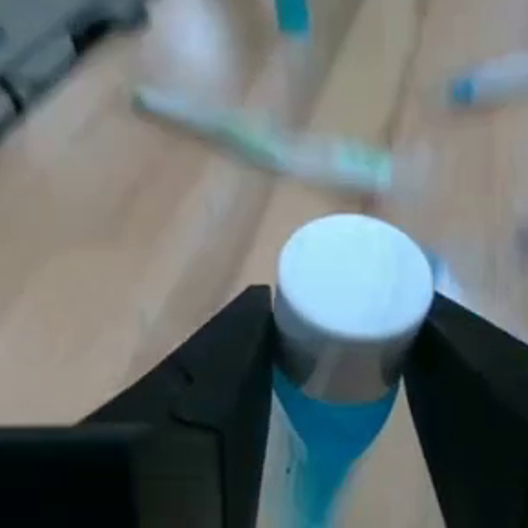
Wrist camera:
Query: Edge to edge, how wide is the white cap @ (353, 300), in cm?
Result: About 2.1 cm.
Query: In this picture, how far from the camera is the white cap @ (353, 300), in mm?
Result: About 85 mm.
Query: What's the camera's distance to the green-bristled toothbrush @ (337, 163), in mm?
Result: About 267 mm.
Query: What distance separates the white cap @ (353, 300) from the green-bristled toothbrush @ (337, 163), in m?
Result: About 0.185 m.
